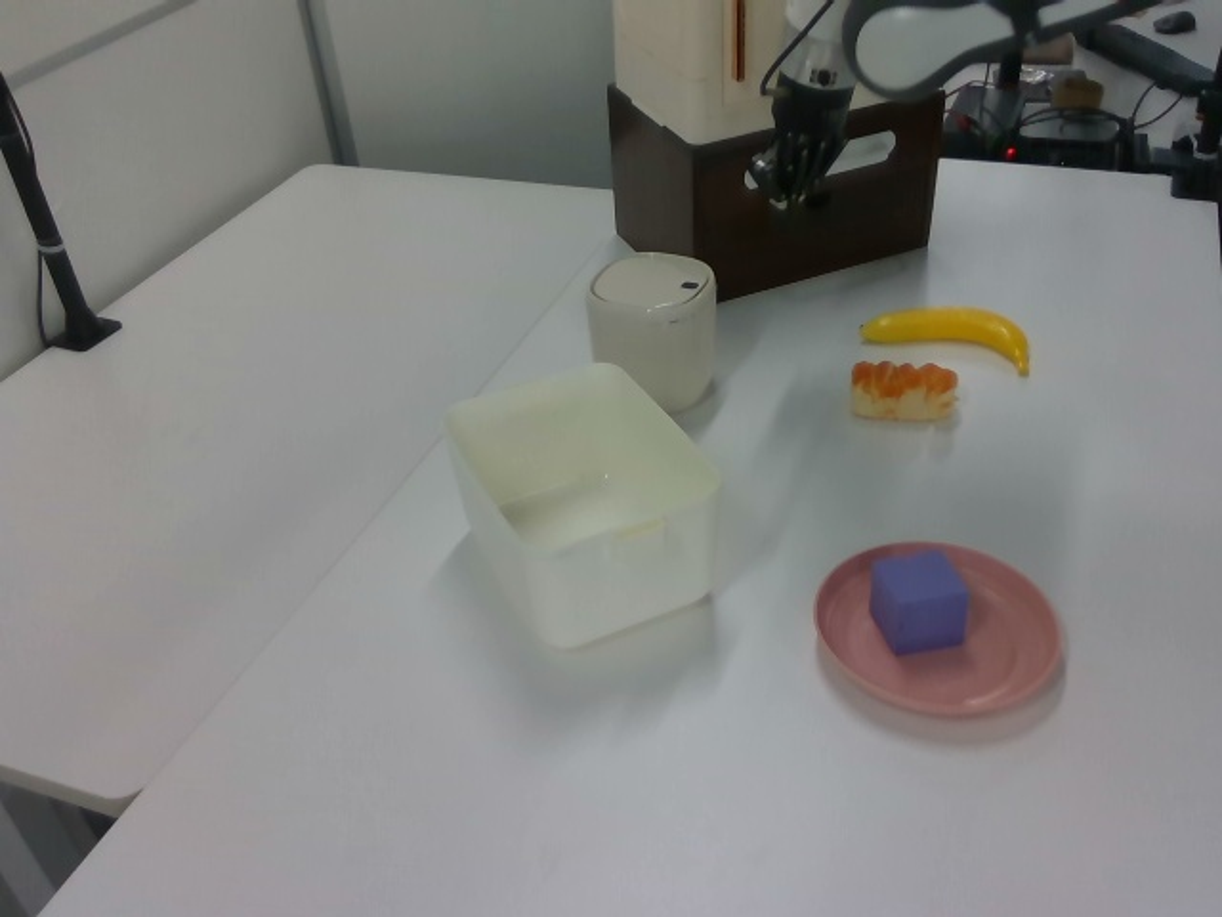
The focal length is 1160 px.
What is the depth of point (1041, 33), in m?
0.896
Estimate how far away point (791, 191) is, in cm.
121.2
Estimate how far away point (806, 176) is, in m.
1.210
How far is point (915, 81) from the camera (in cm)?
95.0
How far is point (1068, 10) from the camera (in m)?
0.877
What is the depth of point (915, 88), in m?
0.959
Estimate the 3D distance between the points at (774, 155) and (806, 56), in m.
0.112
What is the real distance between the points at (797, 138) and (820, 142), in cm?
3.6
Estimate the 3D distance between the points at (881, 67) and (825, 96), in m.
0.156
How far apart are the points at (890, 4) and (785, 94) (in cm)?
20.7
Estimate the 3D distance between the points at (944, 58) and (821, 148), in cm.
25.4
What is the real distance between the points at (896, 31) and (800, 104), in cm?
19.4
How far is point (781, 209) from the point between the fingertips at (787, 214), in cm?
2.1
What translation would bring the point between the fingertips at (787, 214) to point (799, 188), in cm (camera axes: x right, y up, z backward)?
0.5, 1.9, 4.3
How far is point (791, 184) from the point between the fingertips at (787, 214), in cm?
5.5
